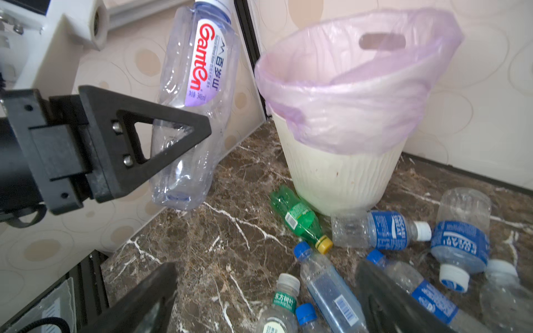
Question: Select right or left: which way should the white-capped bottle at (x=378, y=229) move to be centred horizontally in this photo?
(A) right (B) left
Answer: B

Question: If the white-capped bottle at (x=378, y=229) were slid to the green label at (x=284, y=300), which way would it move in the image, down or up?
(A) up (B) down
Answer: B

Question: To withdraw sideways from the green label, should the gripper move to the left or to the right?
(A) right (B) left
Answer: B

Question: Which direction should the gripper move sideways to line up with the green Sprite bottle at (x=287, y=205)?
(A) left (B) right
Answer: B

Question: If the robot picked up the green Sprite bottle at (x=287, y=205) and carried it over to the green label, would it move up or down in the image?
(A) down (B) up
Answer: A

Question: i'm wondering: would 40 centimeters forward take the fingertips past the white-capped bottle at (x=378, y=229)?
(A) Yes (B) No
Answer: A

